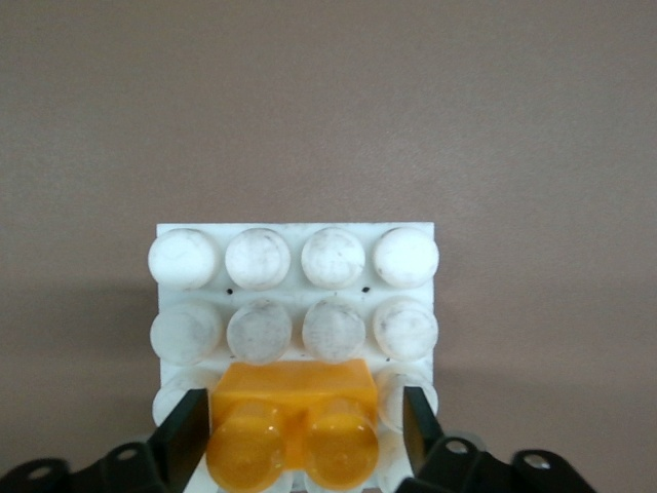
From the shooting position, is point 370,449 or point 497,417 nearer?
point 370,449

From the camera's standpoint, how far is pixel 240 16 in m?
0.181

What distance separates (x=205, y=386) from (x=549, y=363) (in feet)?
0.528

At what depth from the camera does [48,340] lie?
0.183 metres

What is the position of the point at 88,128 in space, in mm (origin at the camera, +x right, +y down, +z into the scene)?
(-111, -56, 180)

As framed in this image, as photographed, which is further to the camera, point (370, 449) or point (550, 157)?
point (550, 157)

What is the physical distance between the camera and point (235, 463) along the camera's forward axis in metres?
0.130

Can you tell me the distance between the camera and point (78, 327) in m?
0.184

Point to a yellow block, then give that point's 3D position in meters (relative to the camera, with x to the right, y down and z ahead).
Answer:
[291, 426], at (-0.015, 0.063, 0.141)

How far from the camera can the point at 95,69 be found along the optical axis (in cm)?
17.9

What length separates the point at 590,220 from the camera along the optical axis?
190 mm

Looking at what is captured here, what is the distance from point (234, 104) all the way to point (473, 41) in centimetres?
11.5

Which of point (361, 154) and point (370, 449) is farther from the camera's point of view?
point (361, 154)

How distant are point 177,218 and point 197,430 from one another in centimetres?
9.3

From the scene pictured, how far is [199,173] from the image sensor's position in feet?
0.600

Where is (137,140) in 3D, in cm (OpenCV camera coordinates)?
(-8.9, -5.1, 18.1)

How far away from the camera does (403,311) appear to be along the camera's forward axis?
0.547 feet

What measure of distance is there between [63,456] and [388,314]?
0.166m
